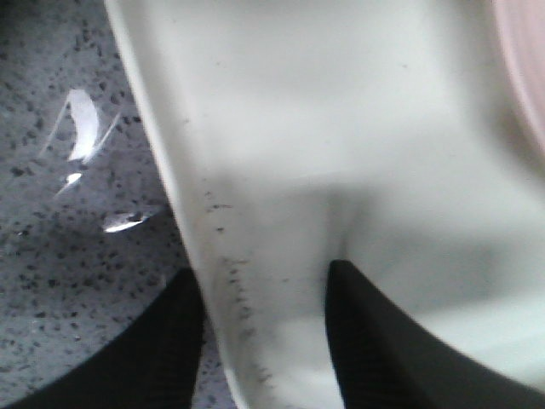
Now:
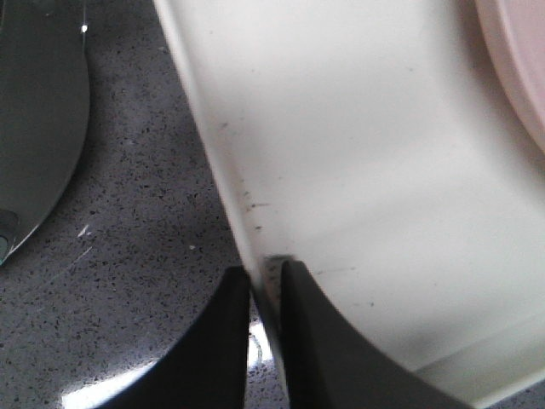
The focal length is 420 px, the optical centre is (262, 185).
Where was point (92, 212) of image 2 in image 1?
[17, 171]
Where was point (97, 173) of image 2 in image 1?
[21, 77]
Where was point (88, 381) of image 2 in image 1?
out of view
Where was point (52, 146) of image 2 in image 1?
out of view
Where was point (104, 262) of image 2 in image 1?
[52, 280]
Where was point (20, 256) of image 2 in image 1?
out of view
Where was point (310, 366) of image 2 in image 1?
on the gripper
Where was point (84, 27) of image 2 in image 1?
out of view
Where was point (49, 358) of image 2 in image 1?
out of view
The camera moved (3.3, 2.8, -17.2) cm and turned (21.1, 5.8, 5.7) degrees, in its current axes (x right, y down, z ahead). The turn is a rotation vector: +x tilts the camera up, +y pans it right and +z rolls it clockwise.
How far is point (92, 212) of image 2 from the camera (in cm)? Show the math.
In image 1: (17, 171)
Lens distortion: small
Corrected for the turn = (17, 171) rotated by (-21.1, -5.8, -5.7) degrees = (-57, 367)
Parallax in y = 367 - 212 = 155 px
Pixels from centre = 367 - 185 = 182 px
Depth = (focal length * move down - pixels from centre * move ahead) / parallax = (420 * 2.8 - 182 * (-17.2)) / 155 = (1176 - (-3130.4)) / 155 = 4306.4 / 155 = 27.8 cm
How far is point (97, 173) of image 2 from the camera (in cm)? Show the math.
In image 1: (21, 77)
Lens distortion: small
Corrected for the turn = (21, 77) rotated by (-21.1, -5.8, -5.7) degrees = (-37, 260)
Parallax in x = -37 - 97 = -134 px
Pixels from centre = -37 - 262 = -299 px
Depth = (focal length * move right - pixels from centre * move ahead) / parallax = (420 * 3.3 - (-299) * (-17.2)) / (-134) = (1386 - 5142.8) / (-134) = -3756.8 / (-134) = 28.0 cm
